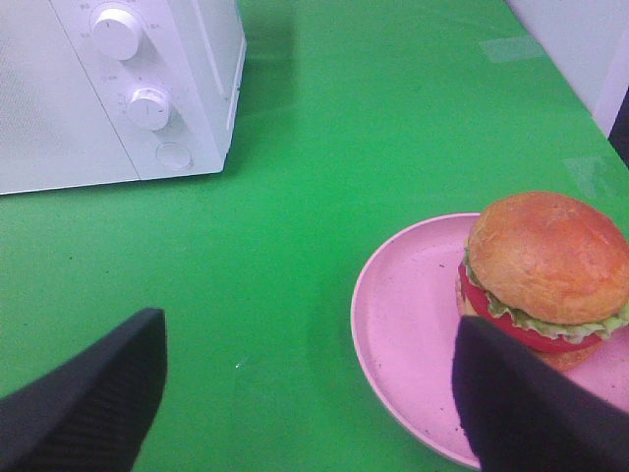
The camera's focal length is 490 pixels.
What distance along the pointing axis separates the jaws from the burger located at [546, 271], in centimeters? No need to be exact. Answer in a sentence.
Moving straight along its axis, the tool tip reaches the level of the burger located at [546, 271] after 14 centimeters.
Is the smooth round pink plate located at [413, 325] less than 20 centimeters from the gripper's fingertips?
No
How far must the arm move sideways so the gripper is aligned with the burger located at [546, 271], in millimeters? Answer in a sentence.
Taken left-right from the claw, the burger located at [546, 271] is located 131 millimeters to the right.
